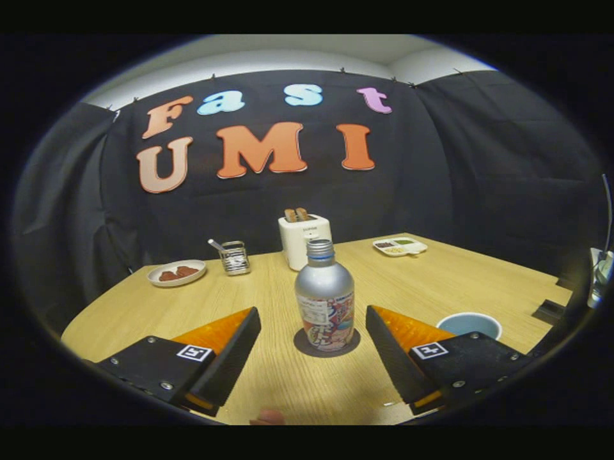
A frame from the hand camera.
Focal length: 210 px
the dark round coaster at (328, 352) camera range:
8.0 inches
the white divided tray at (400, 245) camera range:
23.2 inches
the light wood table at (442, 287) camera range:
12.0 inches
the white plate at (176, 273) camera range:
21.4 inches
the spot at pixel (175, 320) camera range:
11.8 inches
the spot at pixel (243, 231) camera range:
29.3 inches
